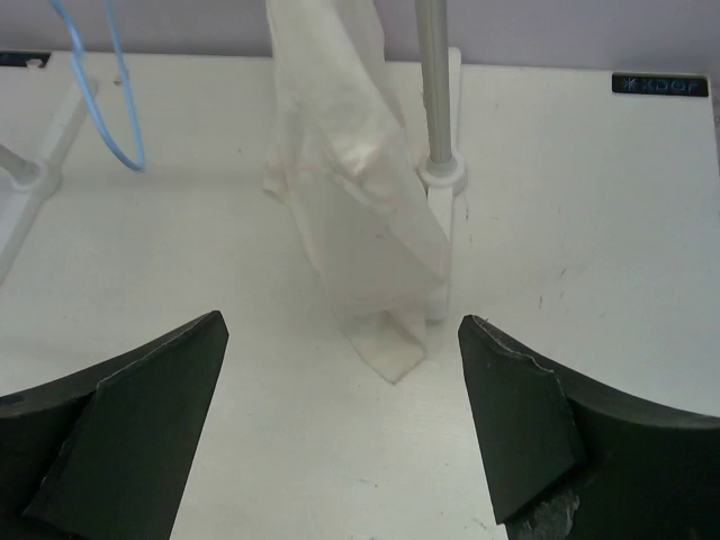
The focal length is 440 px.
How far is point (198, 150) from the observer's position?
2.033 feet

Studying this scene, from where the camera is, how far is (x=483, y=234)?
51.5 centimetres

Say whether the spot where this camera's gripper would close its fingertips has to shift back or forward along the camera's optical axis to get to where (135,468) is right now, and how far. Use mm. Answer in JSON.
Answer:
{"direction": "back", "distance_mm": 58}

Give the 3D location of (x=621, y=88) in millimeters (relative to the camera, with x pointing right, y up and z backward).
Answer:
(335, 242, -559)

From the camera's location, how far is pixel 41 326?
55.4cm

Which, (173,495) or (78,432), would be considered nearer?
(78,432)

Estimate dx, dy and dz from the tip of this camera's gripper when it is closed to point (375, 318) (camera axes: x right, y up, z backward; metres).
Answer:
(0.022, -0.028, -0.318)

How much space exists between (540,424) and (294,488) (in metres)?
0.417

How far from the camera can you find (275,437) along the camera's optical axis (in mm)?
466

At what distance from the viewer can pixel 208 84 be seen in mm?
662

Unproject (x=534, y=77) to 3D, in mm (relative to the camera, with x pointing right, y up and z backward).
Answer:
(233, 267, -584)

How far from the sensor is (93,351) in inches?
20.91

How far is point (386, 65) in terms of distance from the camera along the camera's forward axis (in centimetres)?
62.3

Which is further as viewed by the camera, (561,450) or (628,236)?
(628,236)

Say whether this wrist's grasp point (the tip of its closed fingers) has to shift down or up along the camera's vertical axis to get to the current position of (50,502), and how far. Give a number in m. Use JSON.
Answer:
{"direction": "down", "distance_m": 0.018}

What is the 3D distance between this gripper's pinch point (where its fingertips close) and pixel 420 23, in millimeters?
298

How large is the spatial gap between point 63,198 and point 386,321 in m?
0.504

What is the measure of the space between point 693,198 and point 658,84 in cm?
16.6

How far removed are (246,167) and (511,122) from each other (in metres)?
0.353

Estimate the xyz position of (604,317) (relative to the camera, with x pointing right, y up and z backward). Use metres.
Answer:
(0.258, -0.044, -0.463)

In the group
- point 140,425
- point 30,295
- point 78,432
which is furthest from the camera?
point 30,295

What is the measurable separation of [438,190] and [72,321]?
48.3 centimetres

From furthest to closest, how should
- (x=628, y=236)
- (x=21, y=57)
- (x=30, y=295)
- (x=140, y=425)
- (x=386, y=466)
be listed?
(x=21, y=57) → (x=30, y=295) → (x=628, y=236) → (x=386, y=466) → (x=140, y=425)

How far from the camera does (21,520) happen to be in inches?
2.55

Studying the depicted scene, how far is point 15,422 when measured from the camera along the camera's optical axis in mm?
60

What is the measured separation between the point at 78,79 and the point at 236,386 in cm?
54.3

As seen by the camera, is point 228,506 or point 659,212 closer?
point 228,506
